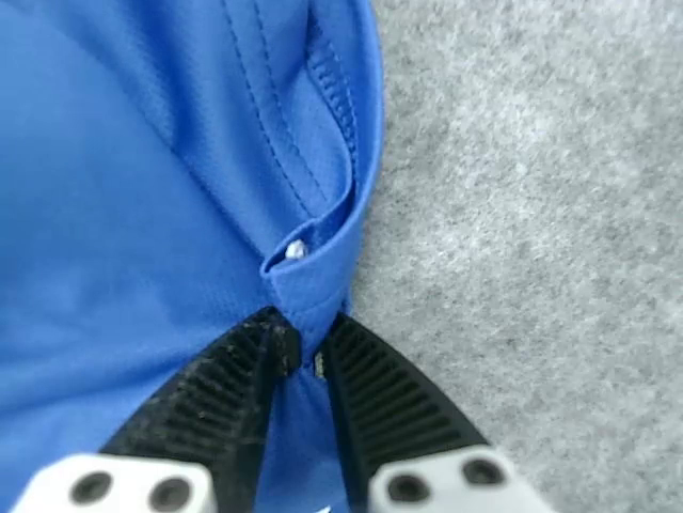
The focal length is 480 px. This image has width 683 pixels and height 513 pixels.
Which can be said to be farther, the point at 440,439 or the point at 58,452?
the point at 58,452

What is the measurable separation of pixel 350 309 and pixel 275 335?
22 mm

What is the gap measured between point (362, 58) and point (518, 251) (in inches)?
2.46

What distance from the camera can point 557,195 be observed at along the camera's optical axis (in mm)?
122

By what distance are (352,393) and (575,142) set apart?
80 millimetres

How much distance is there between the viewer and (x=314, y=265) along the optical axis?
4.22 inches

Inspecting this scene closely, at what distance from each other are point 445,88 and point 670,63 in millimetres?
54

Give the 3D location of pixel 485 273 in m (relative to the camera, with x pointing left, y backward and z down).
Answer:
(-0.039, -0.126, 0.006)

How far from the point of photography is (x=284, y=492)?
0.135 m

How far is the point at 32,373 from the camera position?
0.410 ft

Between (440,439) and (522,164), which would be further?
(522,164)

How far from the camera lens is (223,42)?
103 millimetres

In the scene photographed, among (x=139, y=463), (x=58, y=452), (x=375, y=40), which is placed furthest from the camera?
(x=58, y=452)

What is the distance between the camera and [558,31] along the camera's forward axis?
0.364 feet

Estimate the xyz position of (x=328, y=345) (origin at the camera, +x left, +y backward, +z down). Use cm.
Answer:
(0.2, -11.3, 2.2)

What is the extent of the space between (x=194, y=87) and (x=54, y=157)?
1.40 inches

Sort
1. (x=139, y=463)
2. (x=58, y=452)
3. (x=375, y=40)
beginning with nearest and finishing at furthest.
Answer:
(x=139, y=463) → (x=375, y=40) → (x=58, y=452)

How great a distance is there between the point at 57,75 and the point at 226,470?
3.51 inches

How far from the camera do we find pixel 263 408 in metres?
0.098

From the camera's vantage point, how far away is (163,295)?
12.2 centimetres

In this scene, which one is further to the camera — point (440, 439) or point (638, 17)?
point (638, 17)

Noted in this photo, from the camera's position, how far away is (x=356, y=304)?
0.127m

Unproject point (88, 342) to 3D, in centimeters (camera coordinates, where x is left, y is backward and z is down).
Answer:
(6.3, -12.3, 2.3)
